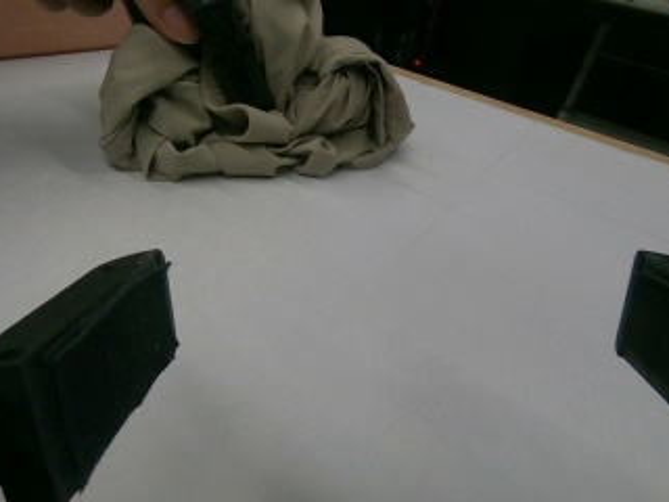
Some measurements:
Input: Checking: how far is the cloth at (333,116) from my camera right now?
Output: About 26.3 cm from the camera.
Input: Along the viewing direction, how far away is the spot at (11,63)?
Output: The spot at (11,63) sits about 34.8 cm away.
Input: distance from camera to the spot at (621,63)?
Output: Somewhere near 145.7 cm.
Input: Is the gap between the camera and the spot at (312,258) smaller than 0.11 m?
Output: No.
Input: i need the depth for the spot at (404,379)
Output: Roughly 15.9 cm from the viewpoint.
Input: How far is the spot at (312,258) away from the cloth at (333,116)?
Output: 9.9 cm or so.
